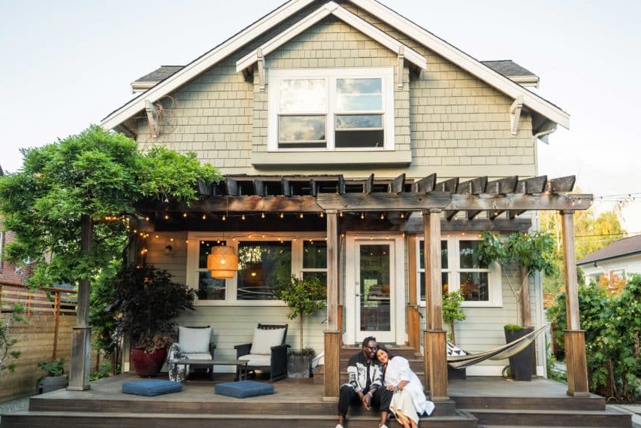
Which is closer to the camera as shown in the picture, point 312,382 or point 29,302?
point 312,382

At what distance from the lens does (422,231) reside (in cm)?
890

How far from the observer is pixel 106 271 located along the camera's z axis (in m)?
6.85

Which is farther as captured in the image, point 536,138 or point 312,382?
point 536,138

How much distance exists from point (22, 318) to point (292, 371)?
4729 mm

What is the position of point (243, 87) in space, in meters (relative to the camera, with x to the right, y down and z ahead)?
(-1.37, -2.26, 9.55)

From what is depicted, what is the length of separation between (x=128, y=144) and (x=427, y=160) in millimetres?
4966

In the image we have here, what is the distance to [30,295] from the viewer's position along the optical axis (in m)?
9.50

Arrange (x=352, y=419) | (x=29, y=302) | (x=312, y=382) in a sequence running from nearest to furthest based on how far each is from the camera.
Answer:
(x=352, y=419)
(x=312, y=382)
(x=29, y=302)

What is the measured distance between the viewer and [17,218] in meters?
6.47

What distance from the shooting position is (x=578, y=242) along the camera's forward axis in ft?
98.9

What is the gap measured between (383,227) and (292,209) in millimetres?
2406

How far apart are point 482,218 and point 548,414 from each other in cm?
363

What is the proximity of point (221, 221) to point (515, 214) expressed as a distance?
501cm

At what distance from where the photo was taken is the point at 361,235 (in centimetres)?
910

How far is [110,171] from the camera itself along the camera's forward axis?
633 cm

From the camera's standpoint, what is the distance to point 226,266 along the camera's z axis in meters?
7.85

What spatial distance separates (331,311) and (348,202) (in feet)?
4.59

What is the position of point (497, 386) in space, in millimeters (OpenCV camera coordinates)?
(2514, 2440, 7524)

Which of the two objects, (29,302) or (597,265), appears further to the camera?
(597,265)

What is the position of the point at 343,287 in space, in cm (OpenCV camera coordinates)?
(38, 126, 905)

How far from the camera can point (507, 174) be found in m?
9.12

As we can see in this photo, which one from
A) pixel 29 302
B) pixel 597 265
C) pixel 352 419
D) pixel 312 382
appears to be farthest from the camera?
pixel 597 265
